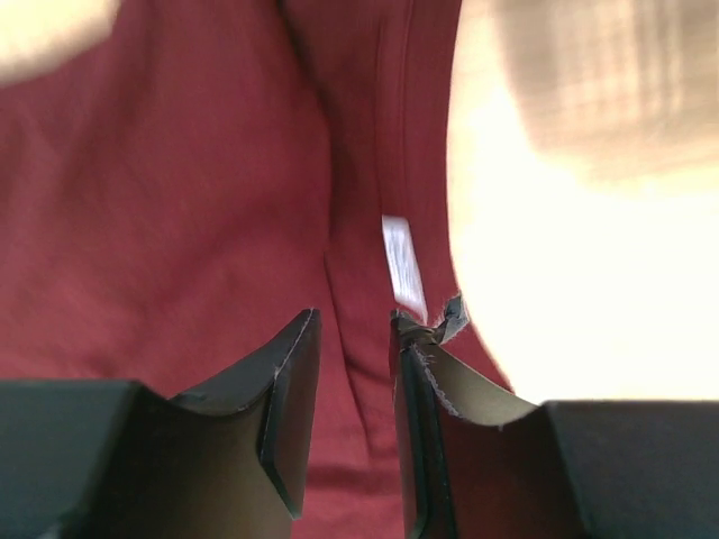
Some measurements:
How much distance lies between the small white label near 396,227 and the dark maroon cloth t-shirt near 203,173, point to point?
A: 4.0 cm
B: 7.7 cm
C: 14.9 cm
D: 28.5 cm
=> B
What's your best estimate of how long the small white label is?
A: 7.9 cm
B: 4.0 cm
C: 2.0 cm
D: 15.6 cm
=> B
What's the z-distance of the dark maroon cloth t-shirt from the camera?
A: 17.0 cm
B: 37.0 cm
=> A
